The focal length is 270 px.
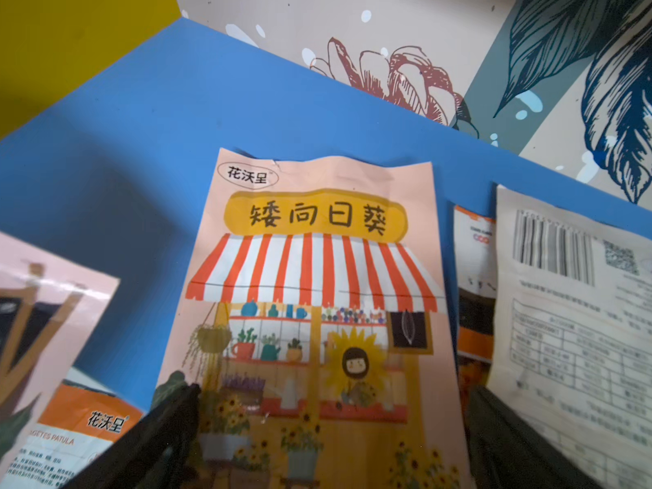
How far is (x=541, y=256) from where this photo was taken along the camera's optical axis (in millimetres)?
135

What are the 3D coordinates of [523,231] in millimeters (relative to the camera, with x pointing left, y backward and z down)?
(-101, -140, -6)

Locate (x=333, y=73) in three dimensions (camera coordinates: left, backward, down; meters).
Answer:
(-0.010, -0.346, -0.202)

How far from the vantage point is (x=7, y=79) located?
136mm

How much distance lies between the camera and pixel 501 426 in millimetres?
73

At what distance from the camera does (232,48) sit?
193 millimetres

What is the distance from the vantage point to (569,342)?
0.116m

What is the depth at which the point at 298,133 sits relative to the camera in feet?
0.533

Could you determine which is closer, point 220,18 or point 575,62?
point 575,62

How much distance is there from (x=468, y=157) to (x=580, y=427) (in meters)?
0.130

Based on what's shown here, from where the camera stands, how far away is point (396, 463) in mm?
92

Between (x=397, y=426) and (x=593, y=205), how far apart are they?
0.537 feet

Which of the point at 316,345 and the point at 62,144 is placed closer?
the point at 316,345

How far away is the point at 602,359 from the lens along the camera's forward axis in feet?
0.375

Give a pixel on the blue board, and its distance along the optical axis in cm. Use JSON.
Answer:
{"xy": [126, 126], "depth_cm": 15.3}

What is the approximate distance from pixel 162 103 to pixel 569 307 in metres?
0.236

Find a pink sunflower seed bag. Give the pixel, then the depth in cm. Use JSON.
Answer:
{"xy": [317, 287], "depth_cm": 11.5}

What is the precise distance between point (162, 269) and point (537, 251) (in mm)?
178

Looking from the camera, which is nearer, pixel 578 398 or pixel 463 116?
pixel 578 398
